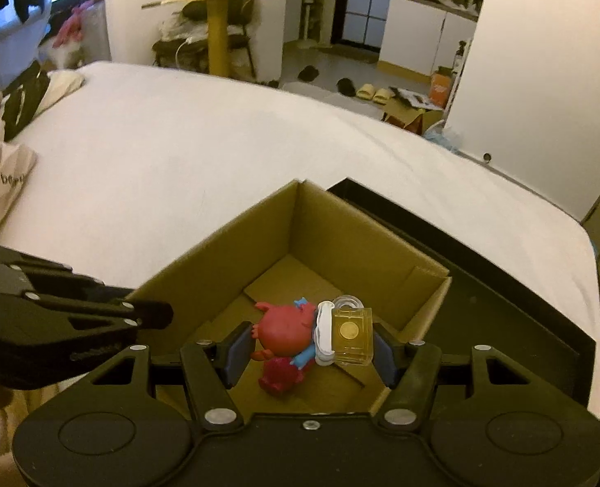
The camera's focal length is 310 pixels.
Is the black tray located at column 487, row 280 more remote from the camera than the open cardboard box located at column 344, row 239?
Yes.
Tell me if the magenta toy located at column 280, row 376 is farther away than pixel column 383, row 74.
No.
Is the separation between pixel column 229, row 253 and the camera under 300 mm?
Yes.
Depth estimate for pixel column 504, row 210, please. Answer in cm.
43.1 cm.
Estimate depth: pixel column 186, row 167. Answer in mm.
443 mm.
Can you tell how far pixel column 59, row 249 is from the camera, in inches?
12.5 in.
